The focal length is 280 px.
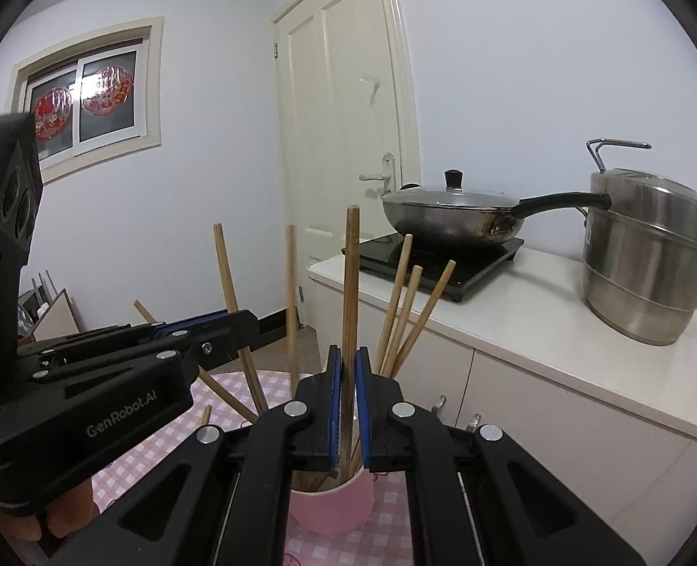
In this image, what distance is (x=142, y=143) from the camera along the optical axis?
1018mm

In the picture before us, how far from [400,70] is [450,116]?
0.255 metres

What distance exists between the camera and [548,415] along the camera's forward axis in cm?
26.5

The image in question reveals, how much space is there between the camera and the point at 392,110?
845 mm

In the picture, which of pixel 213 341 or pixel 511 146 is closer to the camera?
pixel 213 341

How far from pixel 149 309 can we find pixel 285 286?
86.8cm

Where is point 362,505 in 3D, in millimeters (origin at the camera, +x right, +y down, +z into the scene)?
(11, 170, 166)

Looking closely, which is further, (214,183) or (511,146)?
(214,183)

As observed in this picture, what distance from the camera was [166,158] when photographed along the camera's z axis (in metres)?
1.129

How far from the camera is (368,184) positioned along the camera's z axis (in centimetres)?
106.2

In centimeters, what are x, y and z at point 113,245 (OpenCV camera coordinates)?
(-119.3, -19.2, 106.2)

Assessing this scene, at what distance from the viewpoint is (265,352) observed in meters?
1.591

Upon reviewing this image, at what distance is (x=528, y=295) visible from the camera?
0.422m

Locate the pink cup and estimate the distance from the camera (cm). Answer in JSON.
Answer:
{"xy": [331, 507], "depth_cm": 14.4}

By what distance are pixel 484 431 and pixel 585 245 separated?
0.484 meters

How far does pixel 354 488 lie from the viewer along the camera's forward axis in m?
0.145

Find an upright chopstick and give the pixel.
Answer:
(349,279)

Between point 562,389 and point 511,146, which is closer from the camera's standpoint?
point 562,389

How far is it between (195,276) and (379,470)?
5.209ft
